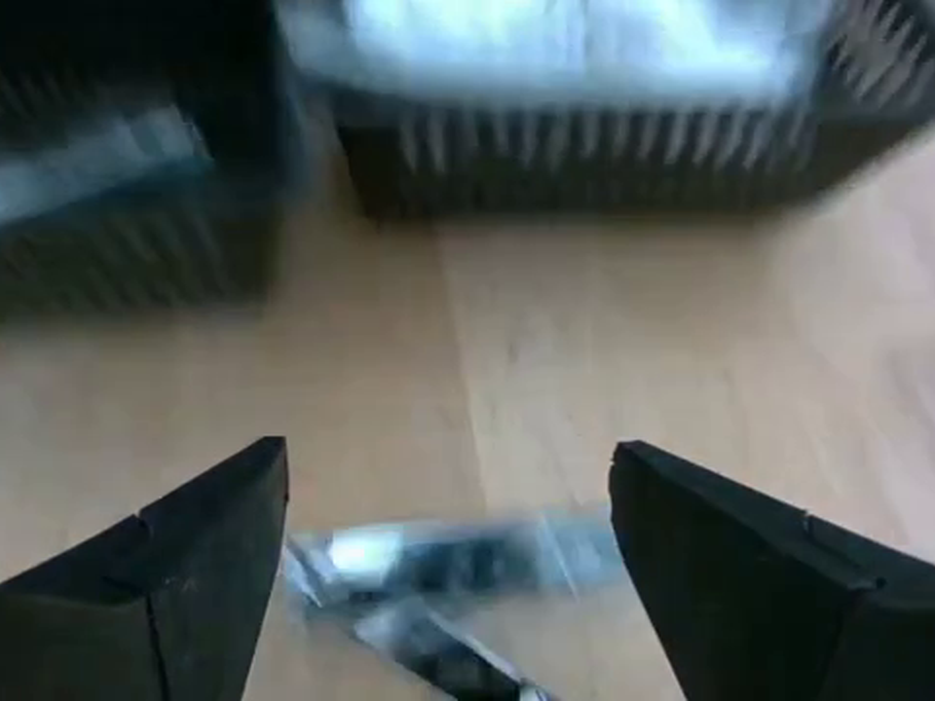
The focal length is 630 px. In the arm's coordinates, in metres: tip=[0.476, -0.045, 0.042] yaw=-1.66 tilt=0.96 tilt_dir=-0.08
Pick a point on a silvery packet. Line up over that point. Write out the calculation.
Silvery packet: at (441, 563)
Where the gripper would land: (431, 529)
Error right in the image ≈ 0.002 m
Error up in the image ≈ -0.007 m
Image right, in the arm's axes = (cos(yaw), sin(yaw)) = (cos(-1.66), sin(-1.66)) = (-0.089, -0.996)
Image up, in the arm's axes = (-sin(yaw), cos(yaw)) = (0.996, -0.089)
Move = error right × image right + error up × image up = 0.002 × (-0.089, -0.996) + (-0.007) × (0.996, -0.089) = (-0.007, -0.001) m
Target = tip + move = (0.476, -0.045) + (-0.007, -0.001) = (0.469, -0.046) m
Length of the move = √((-0.007)² + (-0.001)²) = 0.007 m
Already lined up (within 0.02 m)? 0.007 < 0.02, so yes
